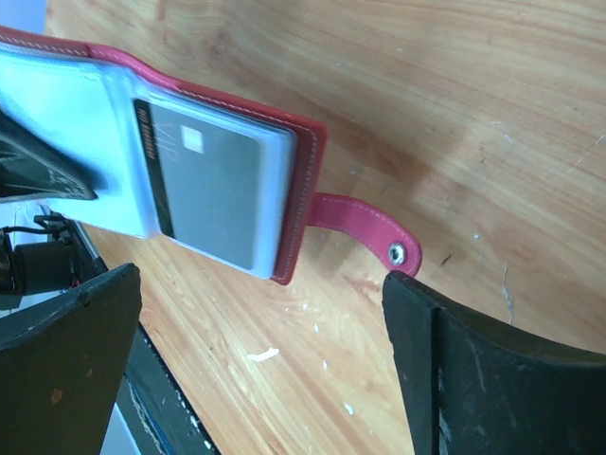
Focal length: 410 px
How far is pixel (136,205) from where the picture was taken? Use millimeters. It's 192 millimeters away.
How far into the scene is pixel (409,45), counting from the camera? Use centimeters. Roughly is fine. Somewhere near 19 centimeters.
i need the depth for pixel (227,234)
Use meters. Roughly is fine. Pixel (227,234) sits about 0.18 meters away.
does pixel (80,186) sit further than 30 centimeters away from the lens Nope.
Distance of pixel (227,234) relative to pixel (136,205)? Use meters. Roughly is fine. Somewhere around 0.05 meters.
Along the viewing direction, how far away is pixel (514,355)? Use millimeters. It's 71 millimeters away.
